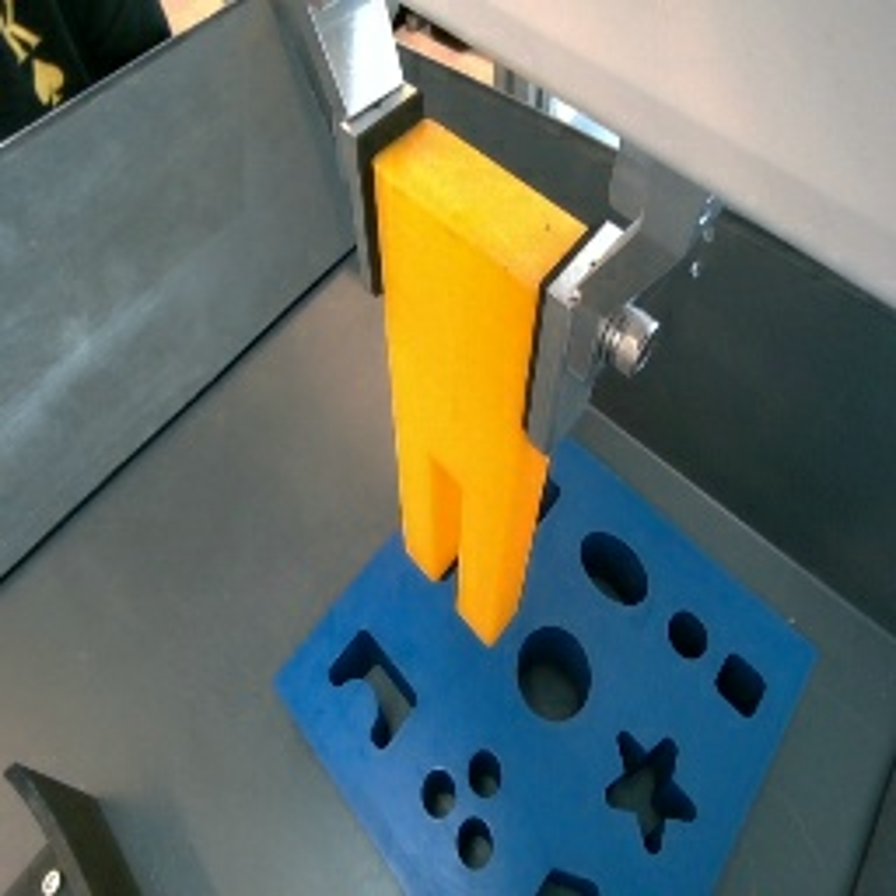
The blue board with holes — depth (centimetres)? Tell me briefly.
It's roughly 30.3 centimeters from the lens.
